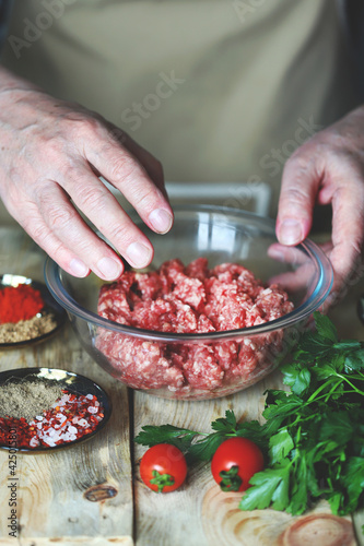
Q: Who is nearer to the camera, pixel x=250, y=224 or the red tomato @ x=236, y=463?
A: red tomato @ x=236, y=463
Q: At what distance from the camera does the glass bowl @ x=202, y=349 appear? Give it in cm. Digits only.
A: 65.9
Q: Depth-wise, pixel x=349, y=363 or pixel x=95, y=43: which comes first?
A: pixel x=349, y=363
